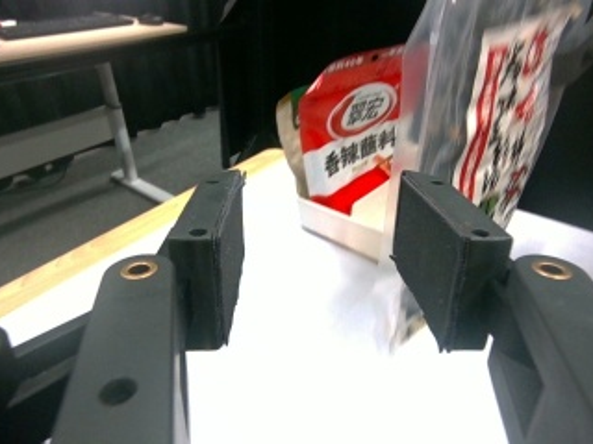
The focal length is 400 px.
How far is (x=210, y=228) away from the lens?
0.273ft

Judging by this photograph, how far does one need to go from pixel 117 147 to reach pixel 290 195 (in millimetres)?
1513

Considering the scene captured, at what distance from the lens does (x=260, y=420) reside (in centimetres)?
30.1

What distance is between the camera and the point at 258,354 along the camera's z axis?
0.354m

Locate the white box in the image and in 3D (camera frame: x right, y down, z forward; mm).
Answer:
(338,226), at (48, 5, 467)

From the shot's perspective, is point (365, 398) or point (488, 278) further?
point (365, 398)

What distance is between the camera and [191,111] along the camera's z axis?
2681 mm

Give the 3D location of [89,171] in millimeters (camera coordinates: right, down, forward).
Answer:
(-1096, -271, 2109)

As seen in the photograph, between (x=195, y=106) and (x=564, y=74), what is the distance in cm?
267.9

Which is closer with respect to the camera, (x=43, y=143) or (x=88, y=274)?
(x=88, y=274)

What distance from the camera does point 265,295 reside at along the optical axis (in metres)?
0.418

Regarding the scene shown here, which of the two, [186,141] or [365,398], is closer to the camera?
[365,398]

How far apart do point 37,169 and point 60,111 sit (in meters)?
0.308

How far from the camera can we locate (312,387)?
0.327m

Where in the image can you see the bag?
[503,91]

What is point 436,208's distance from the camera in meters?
0.090

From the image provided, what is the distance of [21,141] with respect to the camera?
1.535 metres

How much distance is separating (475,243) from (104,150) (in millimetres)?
2556

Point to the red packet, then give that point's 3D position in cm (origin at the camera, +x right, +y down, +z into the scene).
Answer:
[356, 119], at (6.6, -11.3, 44.2)

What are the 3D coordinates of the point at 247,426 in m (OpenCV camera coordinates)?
(-0.037, 0.153, 0.299)
